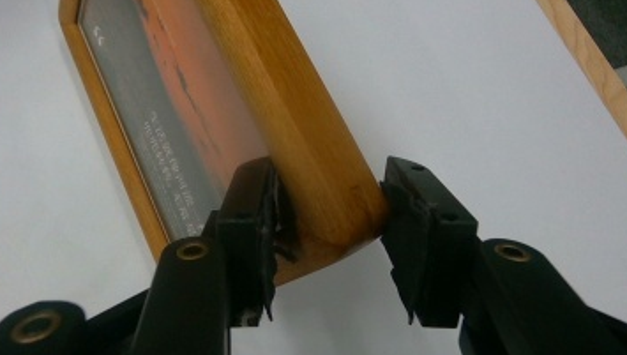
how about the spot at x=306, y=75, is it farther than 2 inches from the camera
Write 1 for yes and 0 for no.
1

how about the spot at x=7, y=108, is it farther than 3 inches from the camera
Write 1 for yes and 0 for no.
1

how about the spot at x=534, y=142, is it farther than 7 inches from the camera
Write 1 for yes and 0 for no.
1

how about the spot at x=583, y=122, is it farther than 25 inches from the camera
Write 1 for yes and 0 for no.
0

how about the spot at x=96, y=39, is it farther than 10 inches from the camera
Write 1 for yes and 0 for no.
0

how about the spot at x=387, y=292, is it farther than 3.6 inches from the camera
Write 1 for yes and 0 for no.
1

